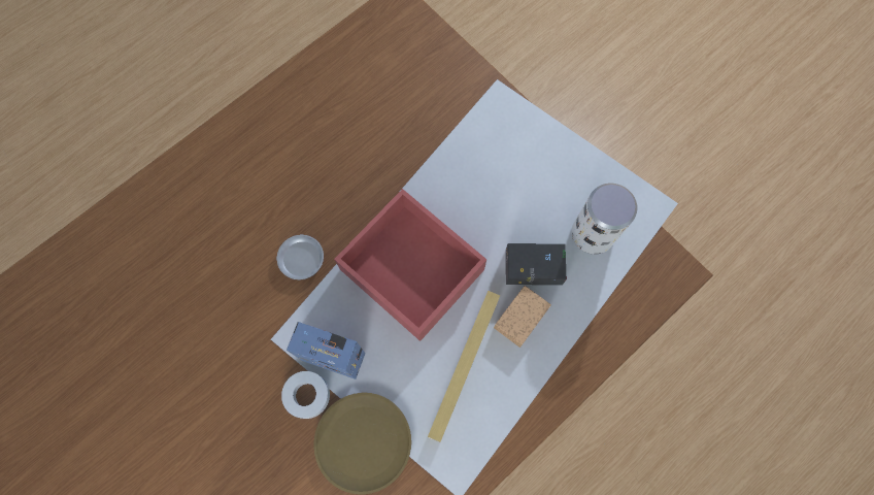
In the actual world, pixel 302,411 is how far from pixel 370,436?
Roughly 0.099m.
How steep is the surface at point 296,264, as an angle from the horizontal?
Roughly 0 deg.
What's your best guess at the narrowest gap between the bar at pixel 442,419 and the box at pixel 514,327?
Roughly 0.008m.
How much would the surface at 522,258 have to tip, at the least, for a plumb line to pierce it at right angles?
Roughly 0 deg.
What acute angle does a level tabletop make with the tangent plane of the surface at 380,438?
Roughly 0 deg.
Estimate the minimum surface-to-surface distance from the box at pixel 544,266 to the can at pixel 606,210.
Roughly 0.023m.
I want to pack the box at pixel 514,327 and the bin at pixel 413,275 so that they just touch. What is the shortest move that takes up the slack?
Roughly 0.061m.
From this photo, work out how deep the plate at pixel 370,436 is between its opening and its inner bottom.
Roughly 0.008m.
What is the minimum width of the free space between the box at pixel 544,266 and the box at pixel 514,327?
Roughly 0.007m.
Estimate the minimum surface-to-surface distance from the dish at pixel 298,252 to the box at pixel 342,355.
Roughly 0.082m.
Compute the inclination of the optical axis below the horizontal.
Roughly 73 deg.
